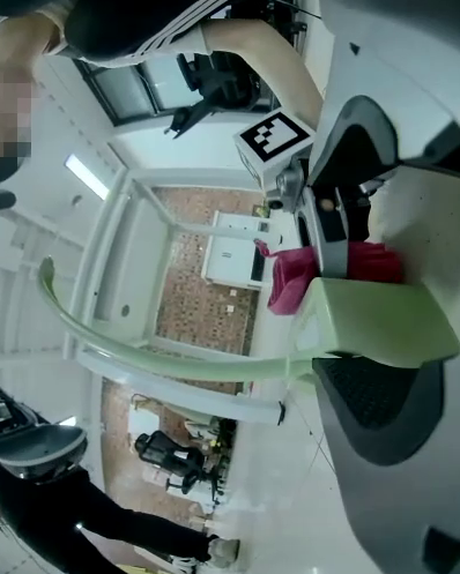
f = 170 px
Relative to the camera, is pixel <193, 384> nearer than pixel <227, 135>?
no

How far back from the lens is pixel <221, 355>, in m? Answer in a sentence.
The distance from the camera to pixel <221, 355> is 0.95 m.

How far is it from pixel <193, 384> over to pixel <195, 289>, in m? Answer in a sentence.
The actual distance between pixel <193, 384> and pixel <195, 289> is close to 1.48 m.

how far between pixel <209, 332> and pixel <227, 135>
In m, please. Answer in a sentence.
The direct distance between pixel <209, 332> and pixel <227, 135> works out to 2.82 m.

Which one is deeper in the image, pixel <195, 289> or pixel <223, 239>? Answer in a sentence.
Comparing how far pixel <223, 239> and pixel <195, 289> are from the camera, the farther is pixel <195, 289>.

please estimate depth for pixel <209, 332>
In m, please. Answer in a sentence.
Pixel <209, 332> is at a depth of 2.62 m.

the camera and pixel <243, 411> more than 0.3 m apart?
yes

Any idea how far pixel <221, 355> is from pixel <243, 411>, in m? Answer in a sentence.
Between pixel <221, 355> and pixel <243, 411>, the distance is 0.53 m.

